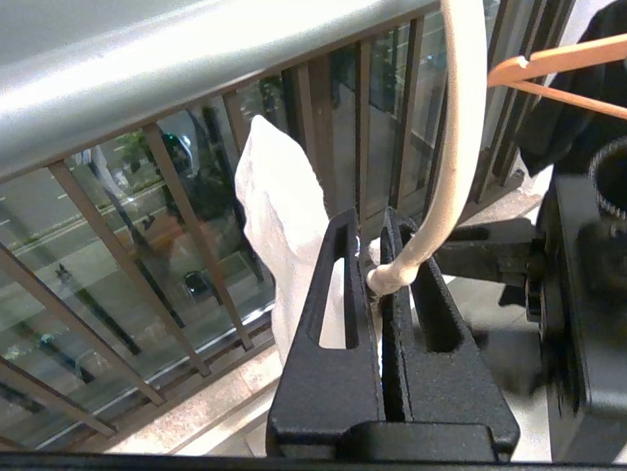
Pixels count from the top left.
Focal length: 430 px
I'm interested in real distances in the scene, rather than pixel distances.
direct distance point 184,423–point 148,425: 9.1 cm
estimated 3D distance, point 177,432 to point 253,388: 20.7 cm
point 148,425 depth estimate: 107.8 cm
